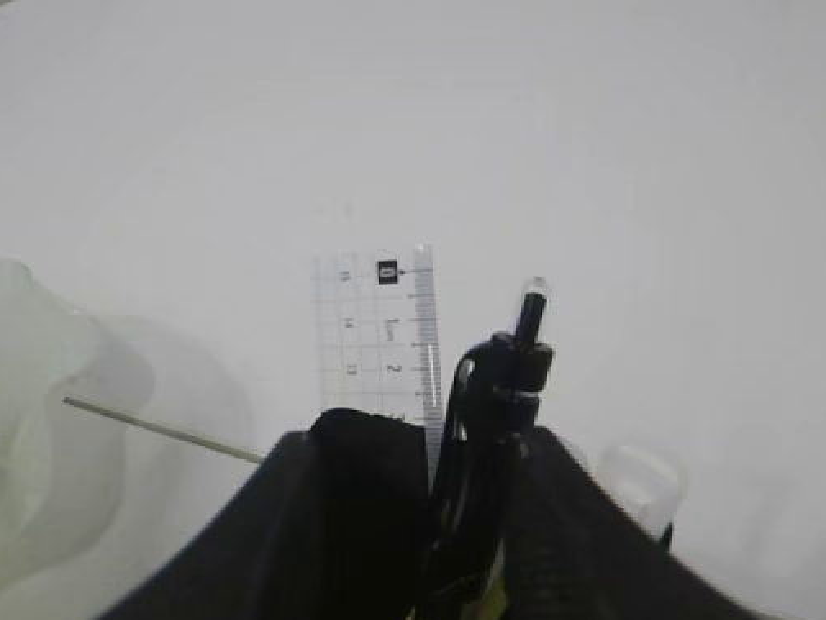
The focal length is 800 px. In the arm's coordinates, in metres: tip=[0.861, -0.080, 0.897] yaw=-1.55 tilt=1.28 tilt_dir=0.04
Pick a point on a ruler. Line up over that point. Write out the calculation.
Ruler: at (399, 302)
Going straight down, the gripper lands at: (425, 605)
Gap right in the picture ≈ -0.002 m
Gap up in the picture ≈ 0.046 m
Picture right, in the arm's axes = (cos(yaw), sin(yaw)) = (cos(-1.55), sin(-1.55)) = (0.021, -1.000)
Picture up, in the arm's axes = (-sin(yaw), cos(yaw)) = (1.000, 0.021)
Move = gap right × picture right + gap up × picture up = -0.002 × (0.021, -1.000) + 0.046 × (1.000, 0.021) = (0.046, 0.003) m
New position = tip + move = (0.861, -0.080) + (0.046, 0.003) = (0.907, -0.077) m
Length of the move = √(0.046² + 0.003²) = 0.046 m
Lined up already (within 0.02 m)? 0.046 ≥ 0.02, so no
